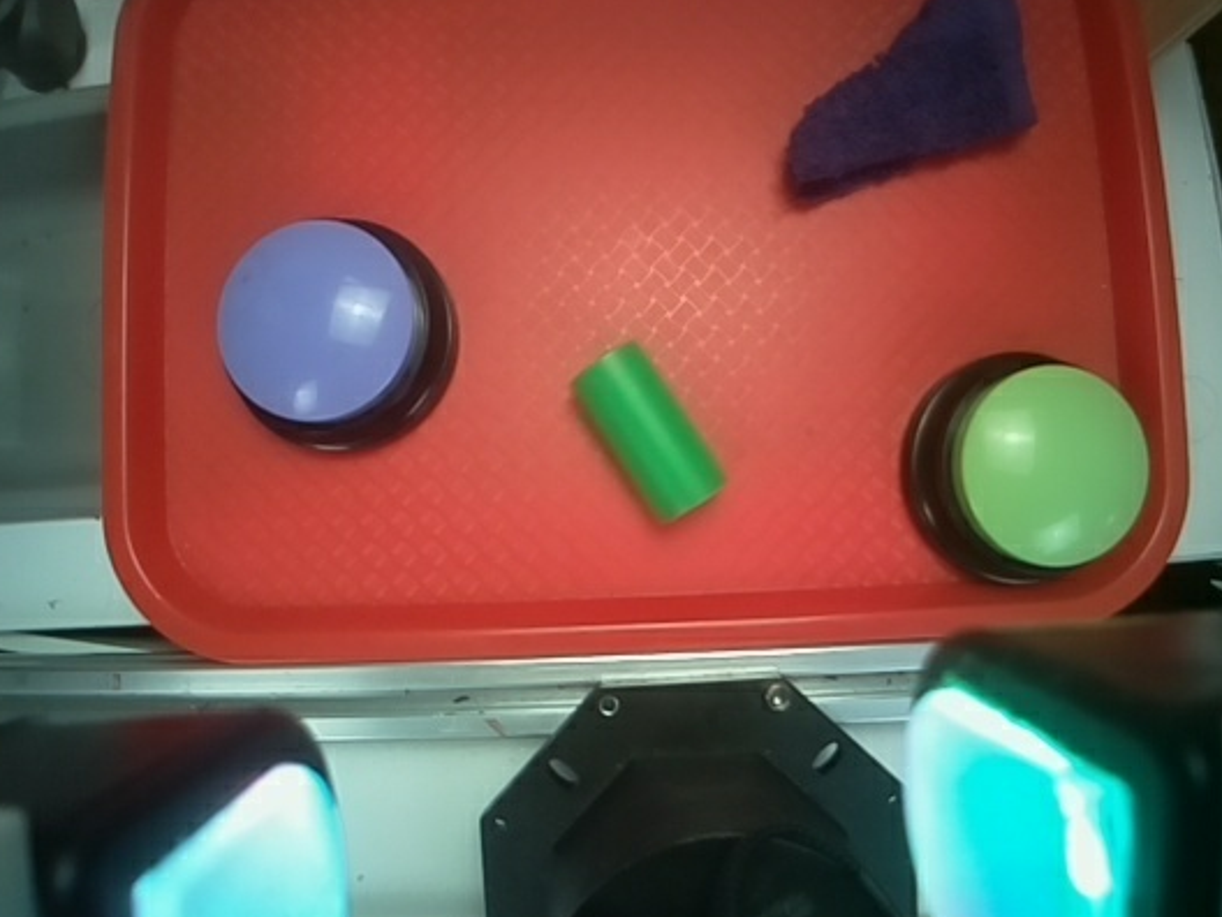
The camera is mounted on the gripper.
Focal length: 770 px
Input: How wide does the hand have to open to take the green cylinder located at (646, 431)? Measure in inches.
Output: 1.3
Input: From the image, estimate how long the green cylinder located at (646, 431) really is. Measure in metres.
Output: 0.065
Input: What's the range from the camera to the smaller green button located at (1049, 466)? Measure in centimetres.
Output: 25.6
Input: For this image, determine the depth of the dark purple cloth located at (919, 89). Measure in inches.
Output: 11.0
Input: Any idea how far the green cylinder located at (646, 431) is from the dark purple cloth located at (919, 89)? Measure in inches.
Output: 6.6
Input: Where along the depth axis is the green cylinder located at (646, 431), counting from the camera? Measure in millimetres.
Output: 273
